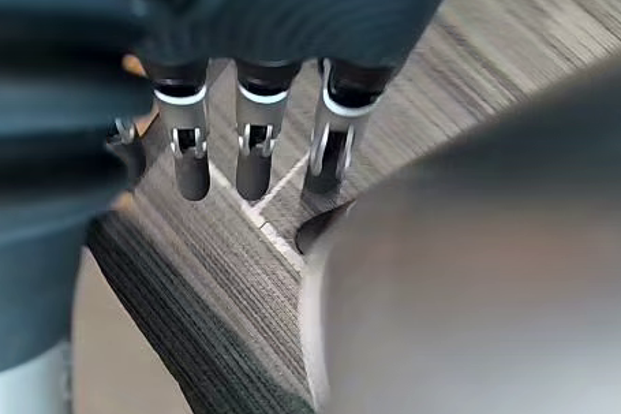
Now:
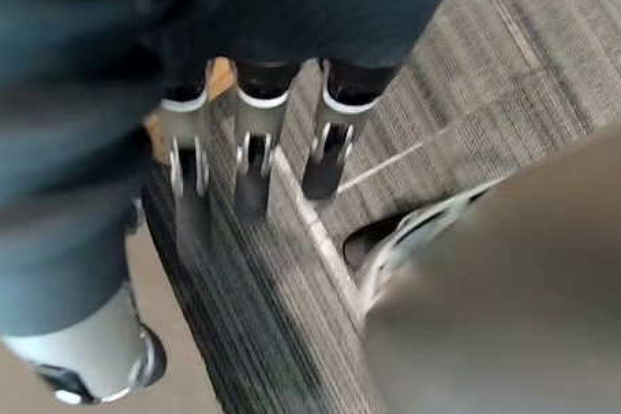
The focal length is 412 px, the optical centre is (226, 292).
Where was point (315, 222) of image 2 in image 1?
[279, 236]
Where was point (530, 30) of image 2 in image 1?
hidden
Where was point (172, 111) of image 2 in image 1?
on the gripper
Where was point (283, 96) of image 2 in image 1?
on the gripper
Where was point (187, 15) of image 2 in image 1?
on the gripper
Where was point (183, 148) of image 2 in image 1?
on the gripper
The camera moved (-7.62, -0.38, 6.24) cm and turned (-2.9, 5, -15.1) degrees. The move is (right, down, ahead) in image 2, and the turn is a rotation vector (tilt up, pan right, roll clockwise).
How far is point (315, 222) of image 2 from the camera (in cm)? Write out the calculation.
In image 1: (279, 236)
Lens distortion: small
Corrected for the turn = (279, 236) rotated by (2.9, -5, 15.1) degrees = (259, 226)
Parallax in x = 259 − 315 = -56 px
Pixels from centre = 259 − 226 = 33 px
Depth = (focal length × move right − pixels from centre × move ahead) ÷ parallax = (412 × (-7.62) − 33 × 6.24) ÷ (-56) = (-3139.44 − 205.92) ÷ (-56) = -3345.36 ÷ (-56) = 59.7 cm
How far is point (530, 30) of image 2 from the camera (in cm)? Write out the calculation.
In image 1: hidden, so can't triangulate
Depth by eye ≈ 53.8 cm
